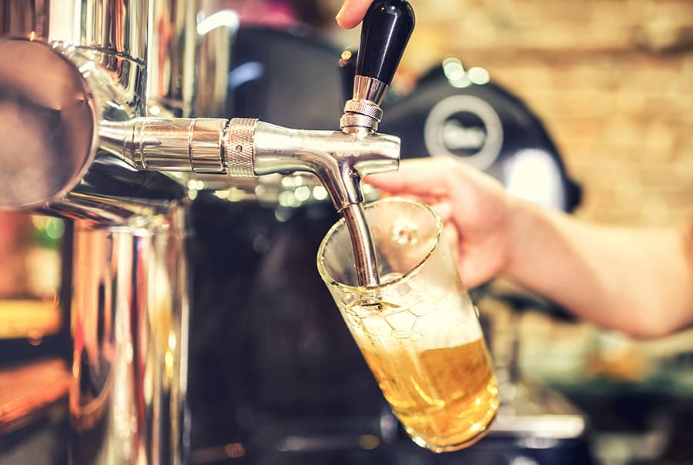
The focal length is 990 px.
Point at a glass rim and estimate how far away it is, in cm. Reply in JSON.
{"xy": [395, 280], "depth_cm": 53.4}
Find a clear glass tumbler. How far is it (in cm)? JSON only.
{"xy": [414, 325], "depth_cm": 56.4}
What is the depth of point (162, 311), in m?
0.573
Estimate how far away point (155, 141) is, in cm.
50.3
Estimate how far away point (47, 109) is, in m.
0.466
